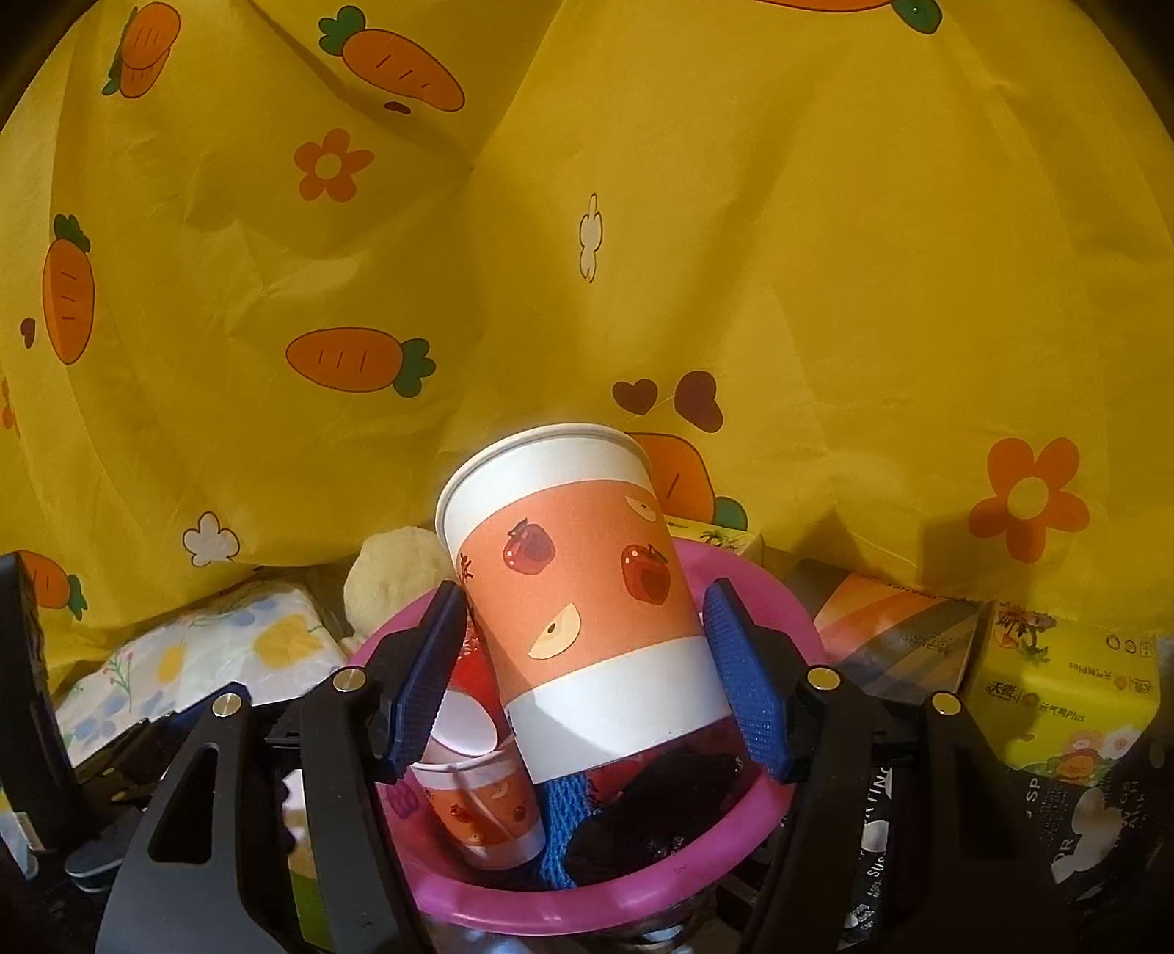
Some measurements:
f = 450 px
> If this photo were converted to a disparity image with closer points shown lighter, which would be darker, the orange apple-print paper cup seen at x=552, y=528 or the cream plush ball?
The cream plush ball.
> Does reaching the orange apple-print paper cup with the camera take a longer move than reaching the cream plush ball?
No.
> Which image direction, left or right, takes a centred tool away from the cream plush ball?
Right.
